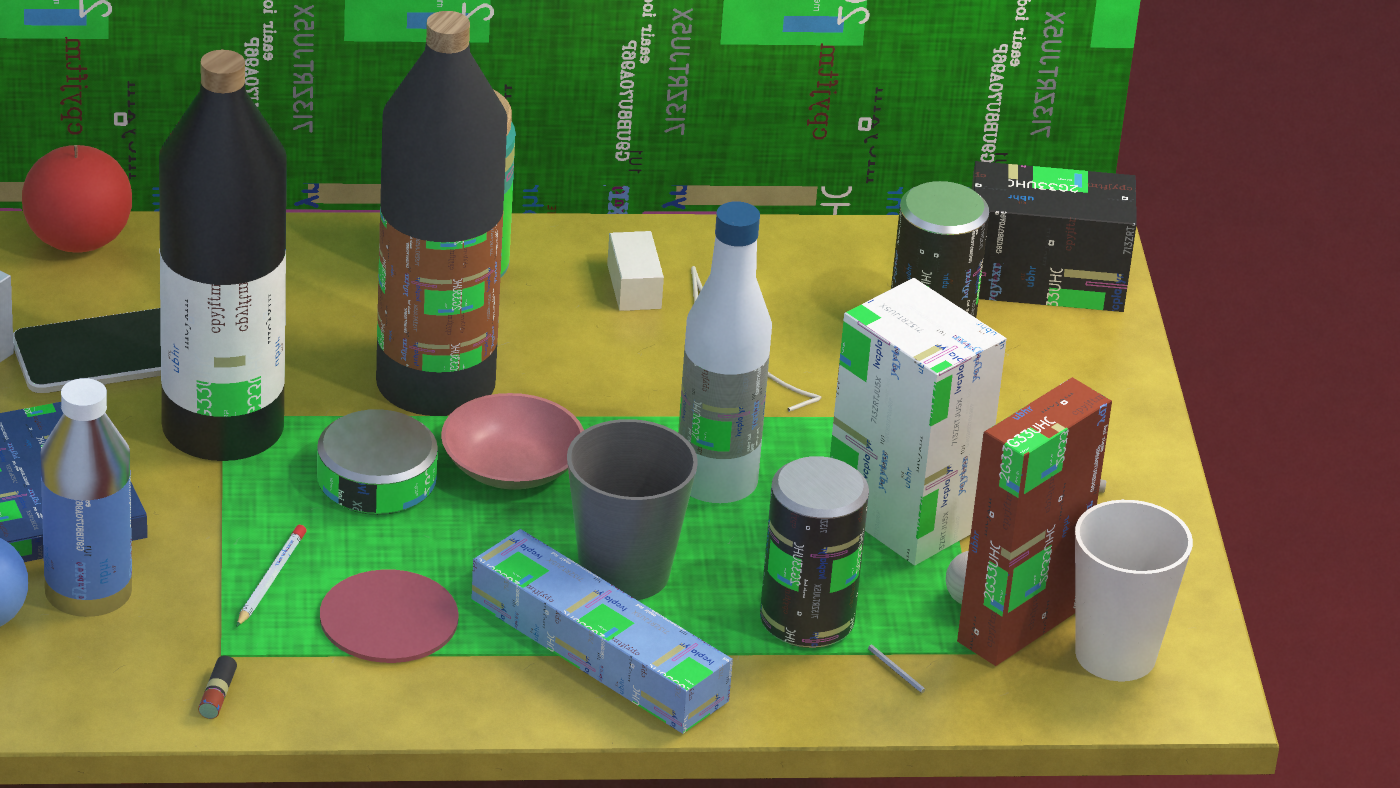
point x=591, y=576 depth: 3.11 meters
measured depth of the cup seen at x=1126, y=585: 3.06 meters
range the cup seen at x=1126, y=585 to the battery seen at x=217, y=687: 0.61 meters
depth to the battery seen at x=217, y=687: 3.04 meters
